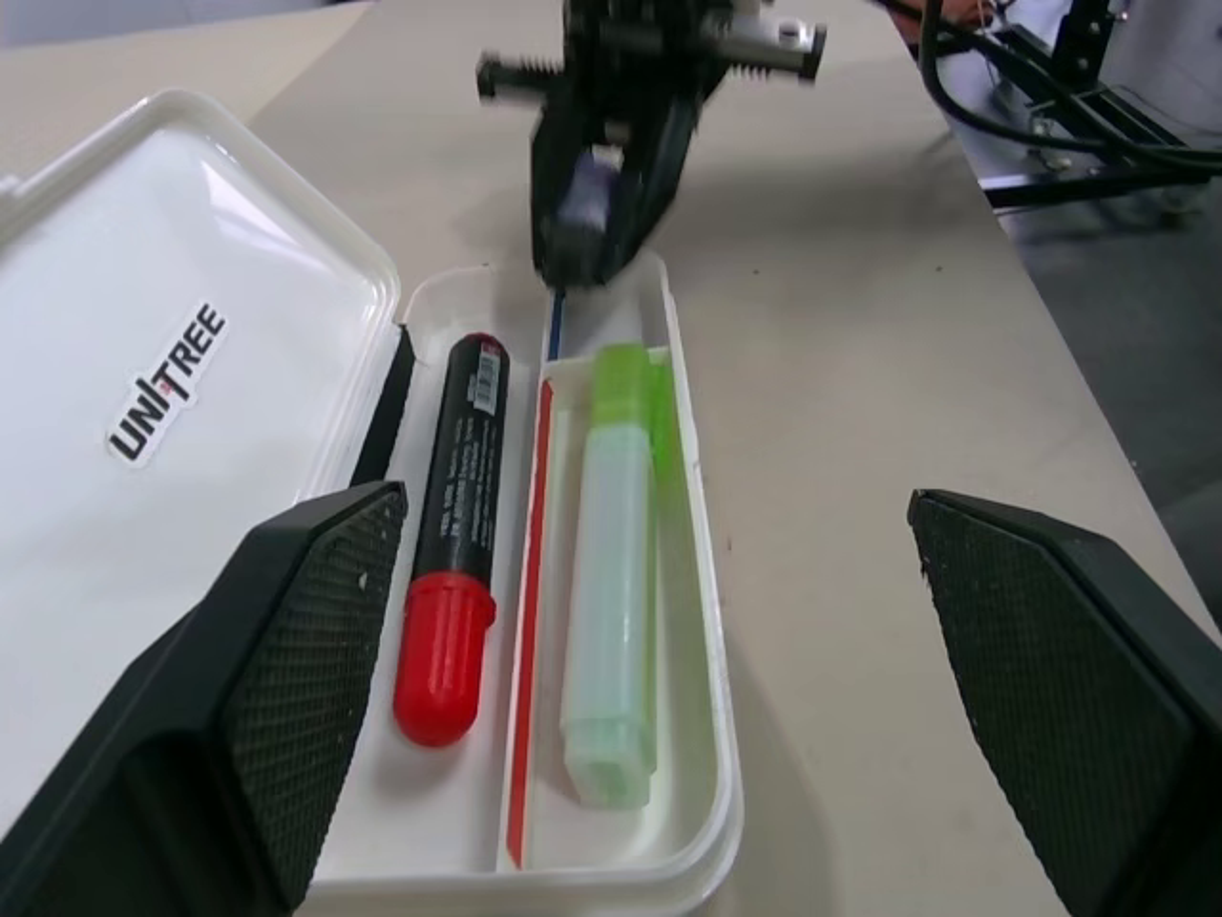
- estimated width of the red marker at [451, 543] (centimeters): 2
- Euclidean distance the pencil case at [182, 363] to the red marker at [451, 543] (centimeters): 8
